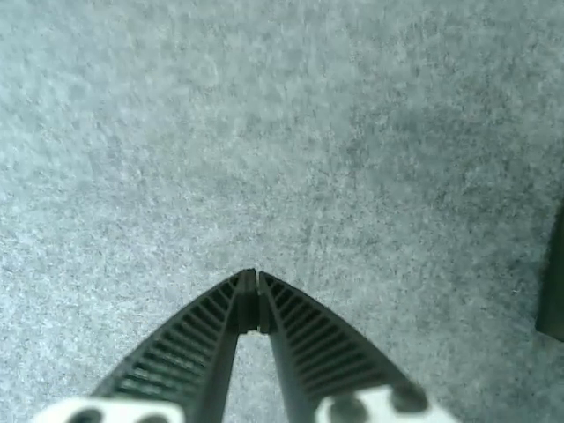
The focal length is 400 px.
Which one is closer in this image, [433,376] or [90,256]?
[433,376]

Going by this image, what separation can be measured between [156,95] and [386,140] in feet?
0.528

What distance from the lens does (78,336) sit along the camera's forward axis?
29.0 centimetres

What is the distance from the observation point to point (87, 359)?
0.952 feet

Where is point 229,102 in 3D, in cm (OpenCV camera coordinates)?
(-3.5, -7.6, 27.3)

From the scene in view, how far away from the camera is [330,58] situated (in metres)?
0.265

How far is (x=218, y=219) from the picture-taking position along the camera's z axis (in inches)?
10.86

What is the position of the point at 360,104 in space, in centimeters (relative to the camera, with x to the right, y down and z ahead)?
(5.3, -7.2, 26.3)

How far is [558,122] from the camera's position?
0.821 feet

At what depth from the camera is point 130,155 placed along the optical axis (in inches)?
11.10

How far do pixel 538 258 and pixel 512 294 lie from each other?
28mm

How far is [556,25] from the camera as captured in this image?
250 mm

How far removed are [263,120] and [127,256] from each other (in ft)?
0.448

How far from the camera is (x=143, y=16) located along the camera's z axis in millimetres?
280

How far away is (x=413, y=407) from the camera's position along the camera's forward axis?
0.241ft

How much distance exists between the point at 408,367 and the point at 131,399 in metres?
0.228

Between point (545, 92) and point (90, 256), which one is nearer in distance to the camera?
point (545, 92)

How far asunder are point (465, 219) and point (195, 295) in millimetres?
188

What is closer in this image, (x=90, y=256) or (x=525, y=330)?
(x=525, y=330)

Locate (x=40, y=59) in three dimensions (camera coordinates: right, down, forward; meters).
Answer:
(-0.173, -0.111, 0.288)

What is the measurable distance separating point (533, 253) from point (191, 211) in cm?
22.6
